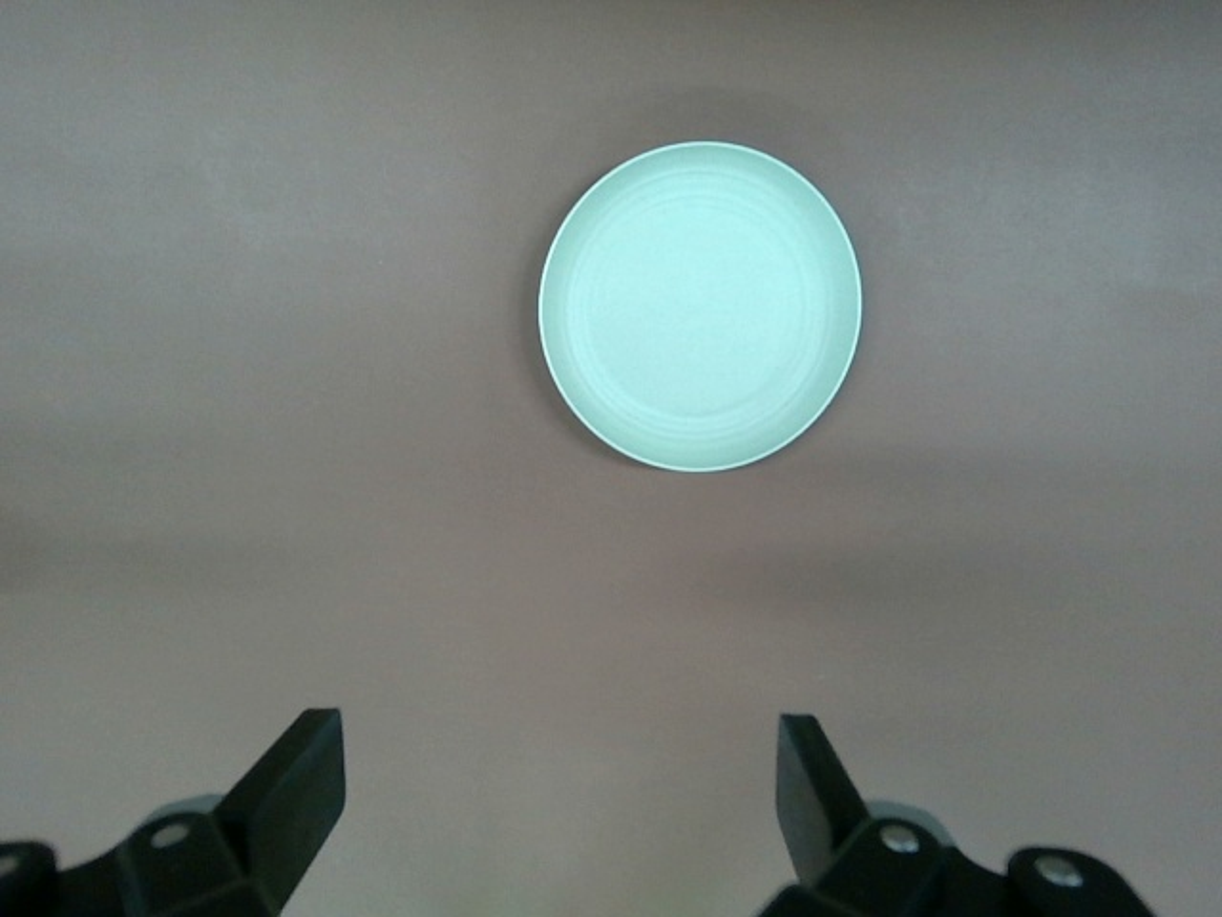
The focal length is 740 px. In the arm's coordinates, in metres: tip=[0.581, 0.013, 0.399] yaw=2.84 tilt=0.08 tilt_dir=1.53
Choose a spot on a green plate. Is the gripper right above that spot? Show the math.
Green plate: pixel (701, 287)
Going straight down, the gripper lands at: (585, 441)
Error right in the picture ~ 0.085 m
Error up in the picture ~ 0.112 m
Picture right, in the arm's axes = (cos(yaw), sin(yaw)) = (cos(2.84), sin(2.84)) = (-0.955, 0.297)
Picture up, in the arm's axes = (-sin(yaw), cos(yaw)) = (-0.297, -0.955)
Move = error right * picture right + error up * picture up = 0.085 * (-0.955, 0.297) + 0.112 * (-0.297, -0.955) = (-0.114, -0.082) m
New position = tip + move = (0.581, 0.013) + (-0.114, -0.082) = (0.467, -0.069) m
Length of the move = sqrt((-0.114)**2 + (-0.082)**2) = 0.140 m
Lined up (within 0.02 m)? 0.140 >= 0.02, so no
